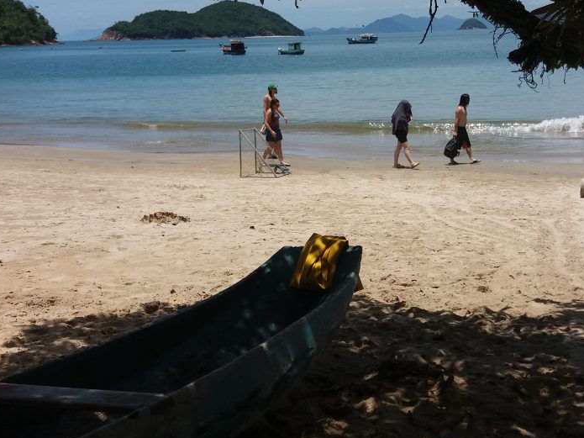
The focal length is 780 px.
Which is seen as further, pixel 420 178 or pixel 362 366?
pixel 420 178

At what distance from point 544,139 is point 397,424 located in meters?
17.5

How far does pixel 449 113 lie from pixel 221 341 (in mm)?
24361

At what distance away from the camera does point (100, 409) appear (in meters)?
3.29

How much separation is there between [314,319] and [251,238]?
4.81m

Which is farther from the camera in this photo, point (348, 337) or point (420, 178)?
point (420, 178)

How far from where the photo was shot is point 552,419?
14.6 ft

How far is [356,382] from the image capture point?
5034mm

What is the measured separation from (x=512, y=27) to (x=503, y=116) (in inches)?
894

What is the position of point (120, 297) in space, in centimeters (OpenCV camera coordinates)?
(-150, 69, 690)

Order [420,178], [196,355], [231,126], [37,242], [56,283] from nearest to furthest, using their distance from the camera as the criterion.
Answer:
[196,355] → [56,283] → [37,242] → [420,178] → [231,126]

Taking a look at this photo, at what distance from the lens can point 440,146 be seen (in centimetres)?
1940

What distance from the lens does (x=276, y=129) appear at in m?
14.7

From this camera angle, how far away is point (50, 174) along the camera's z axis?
47.0 ft

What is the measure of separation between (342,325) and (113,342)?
2.41 metres

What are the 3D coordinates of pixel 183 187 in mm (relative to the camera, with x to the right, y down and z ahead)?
(-1726, -497, 12495)

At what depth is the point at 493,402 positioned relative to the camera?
470cm

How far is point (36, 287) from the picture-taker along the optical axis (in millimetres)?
7165

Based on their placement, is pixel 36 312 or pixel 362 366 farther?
pixel 36 312

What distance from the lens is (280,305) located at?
5059 mm

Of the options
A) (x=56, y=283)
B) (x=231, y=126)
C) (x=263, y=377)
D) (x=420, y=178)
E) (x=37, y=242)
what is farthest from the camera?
(x=231, y=126)

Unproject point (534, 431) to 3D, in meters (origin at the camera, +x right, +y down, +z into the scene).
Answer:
(1.35, 1.18, 4.33)

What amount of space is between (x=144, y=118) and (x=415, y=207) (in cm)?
1981
